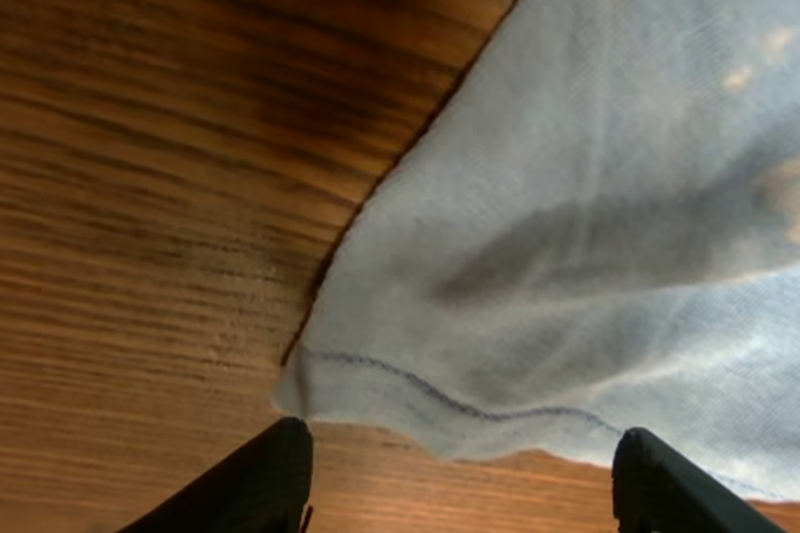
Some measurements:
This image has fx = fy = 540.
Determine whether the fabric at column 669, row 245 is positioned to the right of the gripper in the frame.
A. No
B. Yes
B. Yes
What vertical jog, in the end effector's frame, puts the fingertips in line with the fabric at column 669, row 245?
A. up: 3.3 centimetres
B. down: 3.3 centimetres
A. up: 3.3 centimetres
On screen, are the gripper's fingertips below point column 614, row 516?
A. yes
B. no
B. no
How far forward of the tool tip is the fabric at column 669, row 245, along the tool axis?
1.5 centimetres
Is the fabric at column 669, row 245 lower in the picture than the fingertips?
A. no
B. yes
A. no
